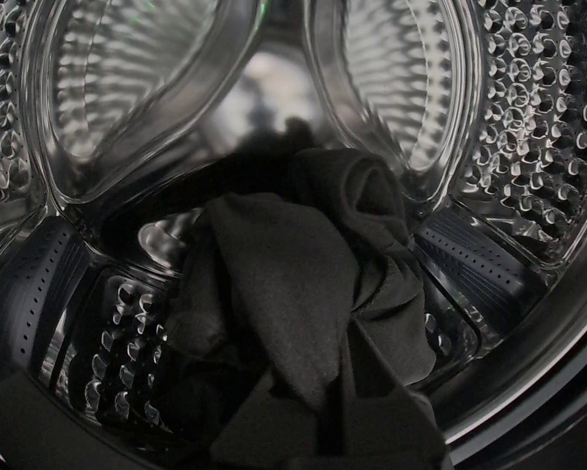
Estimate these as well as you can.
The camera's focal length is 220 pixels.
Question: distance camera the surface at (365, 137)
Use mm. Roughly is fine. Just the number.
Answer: 202

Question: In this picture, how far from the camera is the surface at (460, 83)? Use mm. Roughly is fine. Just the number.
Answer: 185

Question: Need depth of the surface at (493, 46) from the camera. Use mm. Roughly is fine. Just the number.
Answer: 125

